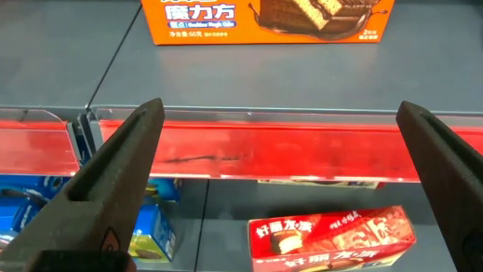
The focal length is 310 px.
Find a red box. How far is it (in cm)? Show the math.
Location: (321, 243)
Edges: (251, 250), (414, 234)
Span in the image = sqrt((414 - 251)**2 + (250 - 234)**2) = 164 px
True span ~ 23.8 cm
Depth = focal length * true span / span in the image = 310 * 23.8 / 164 = 45.0 cm
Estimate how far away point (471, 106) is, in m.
0.195
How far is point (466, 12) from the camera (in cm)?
26.1
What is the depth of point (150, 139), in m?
0.106
